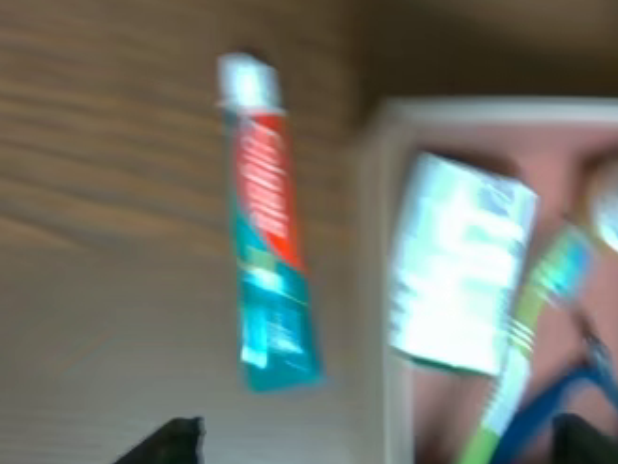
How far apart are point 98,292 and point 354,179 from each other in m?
0.12

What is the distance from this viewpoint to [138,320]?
10.90 inches

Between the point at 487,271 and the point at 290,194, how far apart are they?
0.10 m

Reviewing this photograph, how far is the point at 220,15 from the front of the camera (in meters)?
0.28

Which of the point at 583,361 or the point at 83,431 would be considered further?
the point at 583,361

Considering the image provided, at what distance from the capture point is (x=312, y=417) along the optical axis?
0.28 m

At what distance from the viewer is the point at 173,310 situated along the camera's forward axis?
27.8 cm

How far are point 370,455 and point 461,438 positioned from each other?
0.199ft

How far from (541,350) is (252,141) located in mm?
172

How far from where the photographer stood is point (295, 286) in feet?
0.88

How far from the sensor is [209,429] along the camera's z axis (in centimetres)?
27.8

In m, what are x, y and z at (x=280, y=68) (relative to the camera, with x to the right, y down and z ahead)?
(-0.013, -0.076, 0.287)

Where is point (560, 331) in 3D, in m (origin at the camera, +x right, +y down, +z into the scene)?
(0.126, 0.050, 0.294)

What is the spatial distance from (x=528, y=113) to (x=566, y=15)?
127mm

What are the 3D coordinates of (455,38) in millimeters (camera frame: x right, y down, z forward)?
(72, -95, 295)

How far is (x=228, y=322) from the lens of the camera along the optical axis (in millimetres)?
280

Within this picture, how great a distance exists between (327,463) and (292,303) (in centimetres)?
7.8

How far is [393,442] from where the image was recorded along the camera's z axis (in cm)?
19.5

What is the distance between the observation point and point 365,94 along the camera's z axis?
0.29 meters
